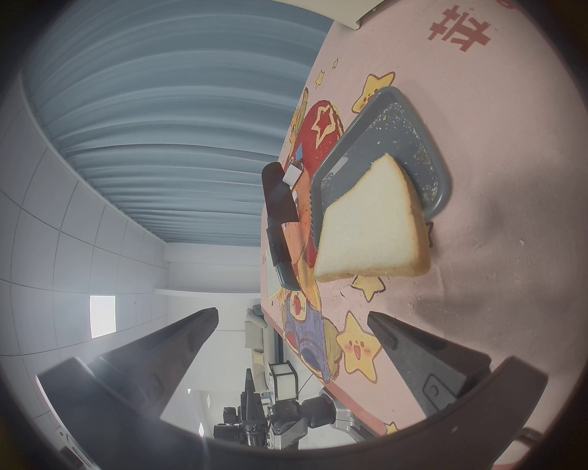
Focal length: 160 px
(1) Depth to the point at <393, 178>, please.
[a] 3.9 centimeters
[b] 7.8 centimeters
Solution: b
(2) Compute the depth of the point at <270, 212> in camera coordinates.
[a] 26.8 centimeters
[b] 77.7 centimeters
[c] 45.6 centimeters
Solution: a
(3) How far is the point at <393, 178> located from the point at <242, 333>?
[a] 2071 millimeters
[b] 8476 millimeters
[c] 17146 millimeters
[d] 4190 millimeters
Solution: d
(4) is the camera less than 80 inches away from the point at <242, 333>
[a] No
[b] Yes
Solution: a
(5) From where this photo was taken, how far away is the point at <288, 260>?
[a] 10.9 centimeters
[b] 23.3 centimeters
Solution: b
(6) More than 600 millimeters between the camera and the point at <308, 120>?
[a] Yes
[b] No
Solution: b
